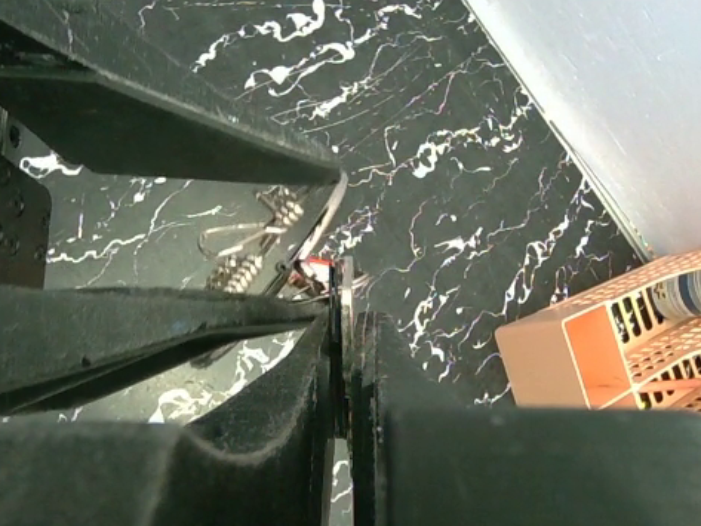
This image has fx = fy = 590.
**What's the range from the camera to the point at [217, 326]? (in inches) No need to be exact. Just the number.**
5

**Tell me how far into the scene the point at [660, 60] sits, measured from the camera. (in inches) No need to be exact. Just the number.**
22

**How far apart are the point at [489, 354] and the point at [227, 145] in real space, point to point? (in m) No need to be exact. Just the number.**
0.45

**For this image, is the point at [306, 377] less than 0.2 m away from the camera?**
Yes

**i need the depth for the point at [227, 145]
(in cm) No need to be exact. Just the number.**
14

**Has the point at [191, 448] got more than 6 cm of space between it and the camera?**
No

